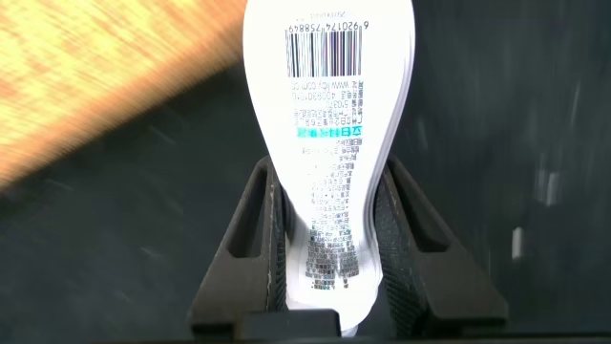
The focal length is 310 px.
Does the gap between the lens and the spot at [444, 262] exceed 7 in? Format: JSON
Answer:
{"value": false}
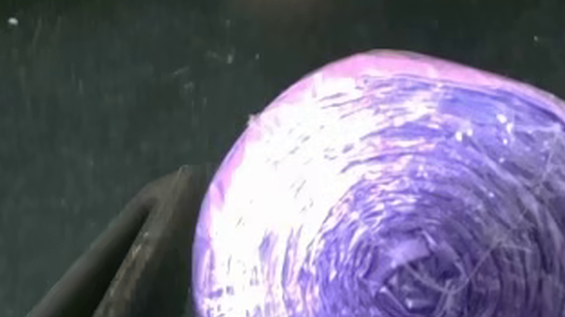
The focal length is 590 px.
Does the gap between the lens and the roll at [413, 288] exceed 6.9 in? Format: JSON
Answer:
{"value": false}
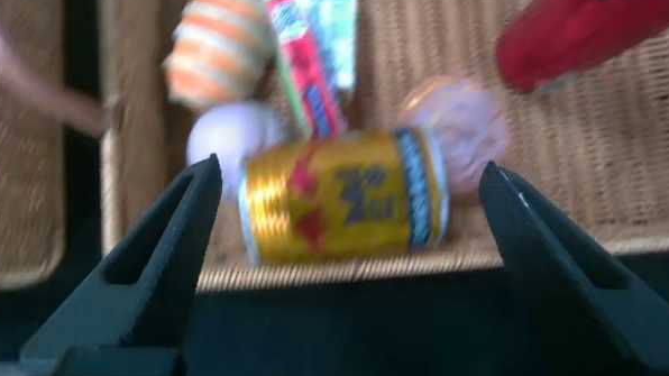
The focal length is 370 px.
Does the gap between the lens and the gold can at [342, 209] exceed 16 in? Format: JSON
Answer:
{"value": false}
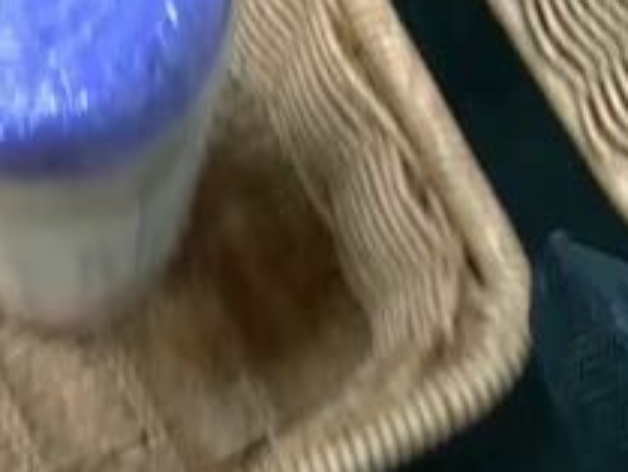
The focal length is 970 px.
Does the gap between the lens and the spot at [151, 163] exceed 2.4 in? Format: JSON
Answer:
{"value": true}
